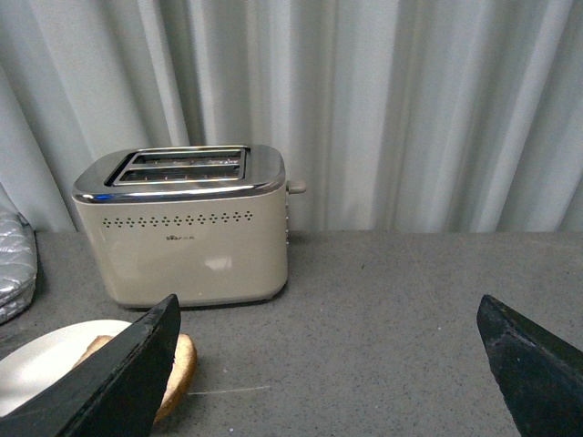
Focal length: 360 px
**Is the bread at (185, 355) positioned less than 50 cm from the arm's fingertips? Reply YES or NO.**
YES

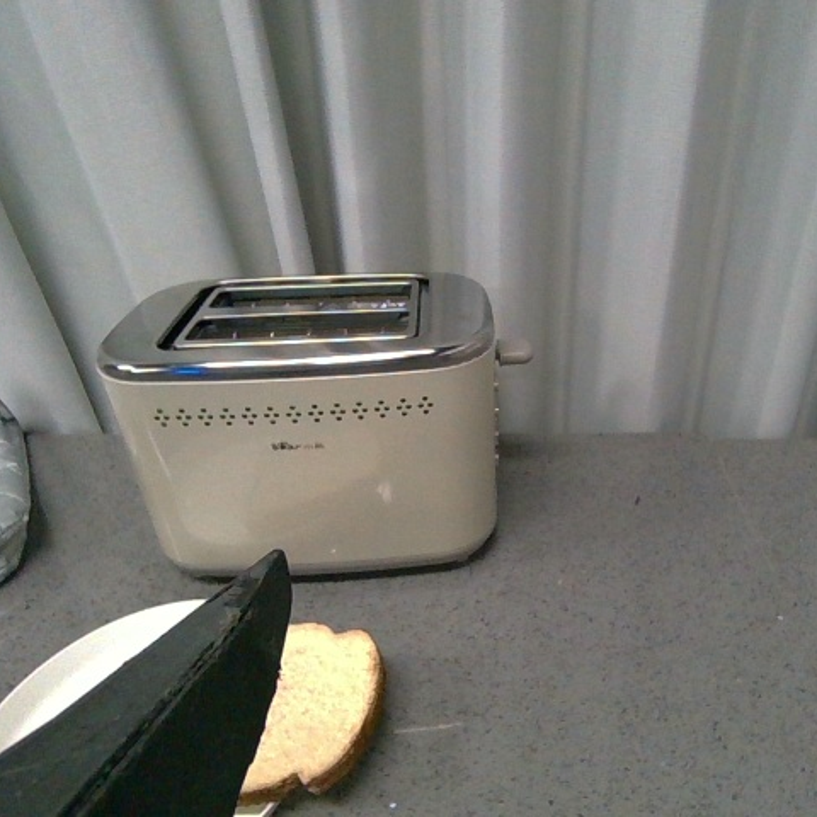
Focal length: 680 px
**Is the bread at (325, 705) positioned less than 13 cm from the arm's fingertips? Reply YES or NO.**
NO

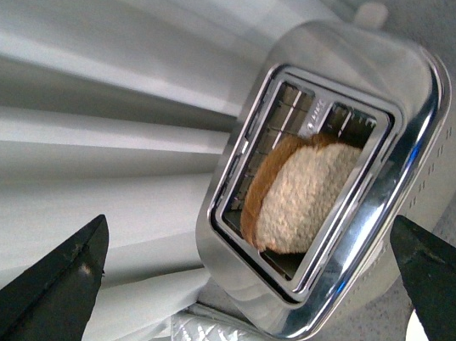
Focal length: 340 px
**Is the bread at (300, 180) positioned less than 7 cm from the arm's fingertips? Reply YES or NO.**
NO

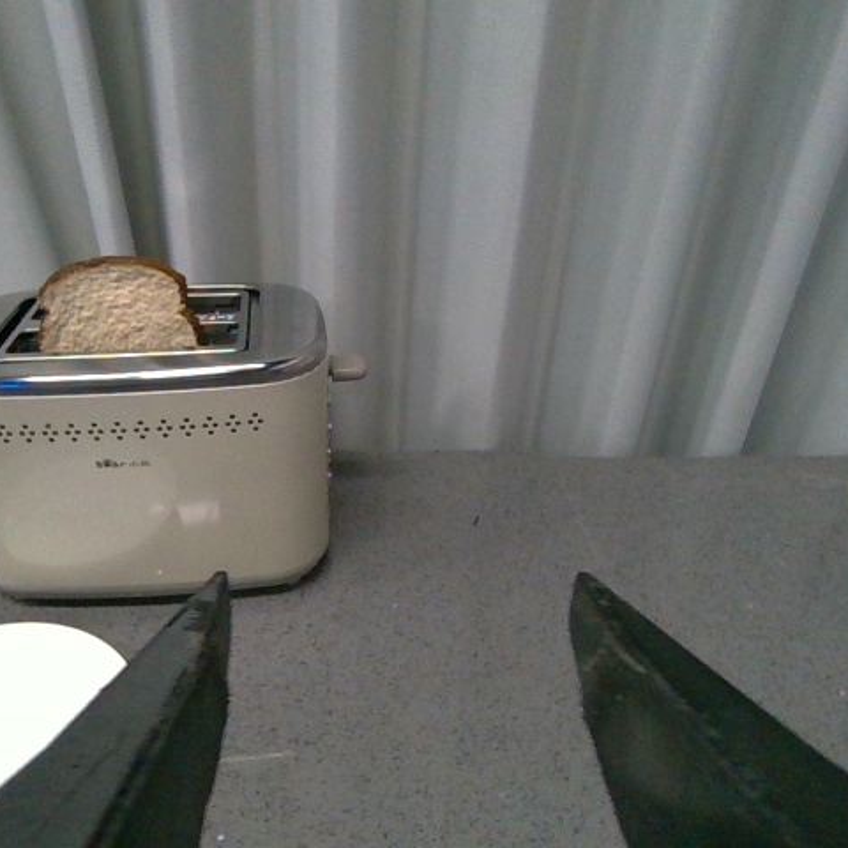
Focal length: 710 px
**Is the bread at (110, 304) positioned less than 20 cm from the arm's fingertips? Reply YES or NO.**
NO

